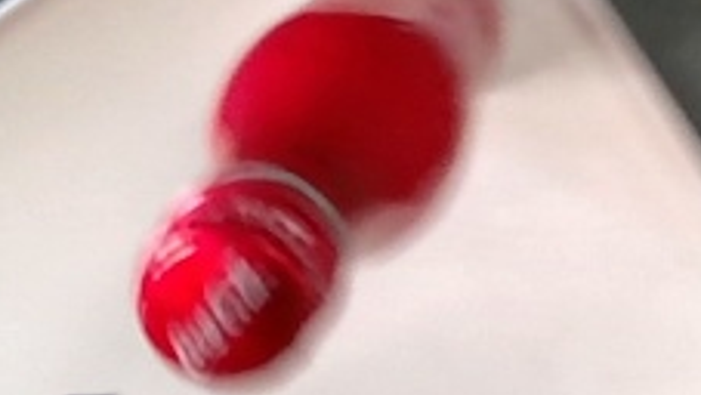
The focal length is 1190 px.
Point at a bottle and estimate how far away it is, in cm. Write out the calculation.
Position in the image: (335, 134)
Edges: (232, 71), (398, 237)
Size in the image = √((398 - 232)² + (237 - 71)²) = 235 px
Physical size ≈ 4.6 cm
Depth = focal length × physical size / size in the image = 1190 × 4.6 / 235 = 23.3 cm
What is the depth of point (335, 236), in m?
0.192
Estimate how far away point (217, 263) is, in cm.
17.8
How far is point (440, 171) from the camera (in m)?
0.240
